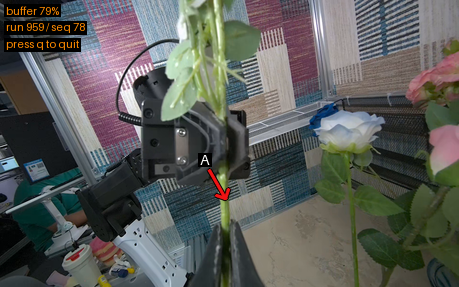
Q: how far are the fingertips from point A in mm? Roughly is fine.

~22 mm

